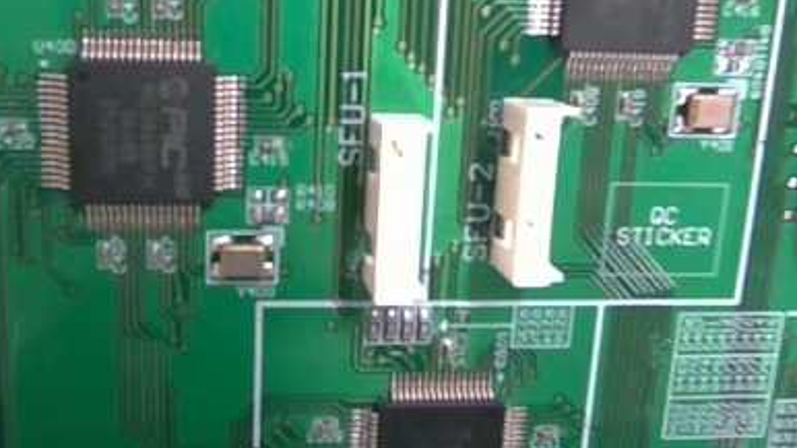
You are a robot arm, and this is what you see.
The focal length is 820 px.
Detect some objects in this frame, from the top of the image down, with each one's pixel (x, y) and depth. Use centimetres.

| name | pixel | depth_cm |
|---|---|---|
| white plastic connector | [531, 129] | 5.4 |
| black square microchip | [139, 131] | 5.5 |
| white plastic connector | [395, 182] | 5.4 |

